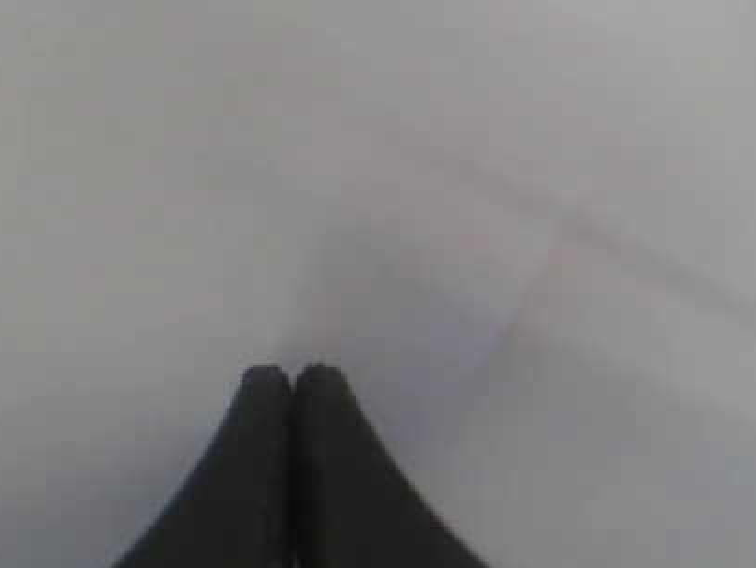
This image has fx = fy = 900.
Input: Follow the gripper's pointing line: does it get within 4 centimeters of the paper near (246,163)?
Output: Yes
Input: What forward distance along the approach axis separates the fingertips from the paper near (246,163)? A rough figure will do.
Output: 0.03 meters
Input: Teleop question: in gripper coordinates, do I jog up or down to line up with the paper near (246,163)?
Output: Up
